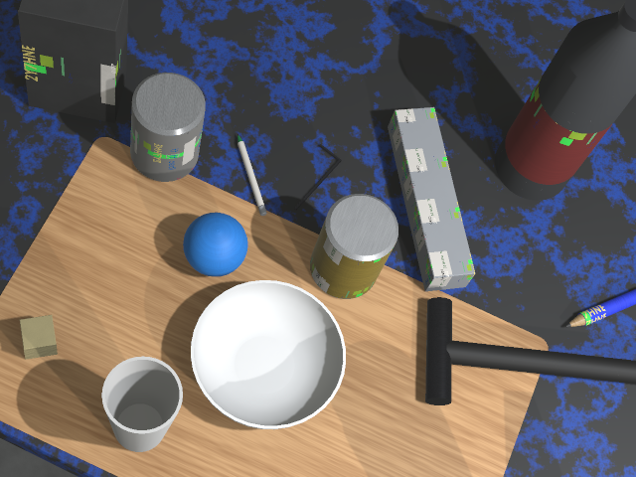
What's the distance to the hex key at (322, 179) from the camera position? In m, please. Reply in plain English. I'd say 1.32 meters.
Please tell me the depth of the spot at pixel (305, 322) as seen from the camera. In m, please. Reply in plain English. The spot at pixel (305, 322) sits about 1.23 meters away.
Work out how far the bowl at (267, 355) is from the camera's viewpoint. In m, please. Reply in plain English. 1.22 meters or so.
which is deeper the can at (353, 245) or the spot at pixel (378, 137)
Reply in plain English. I think the spot at pixel (378, 137).
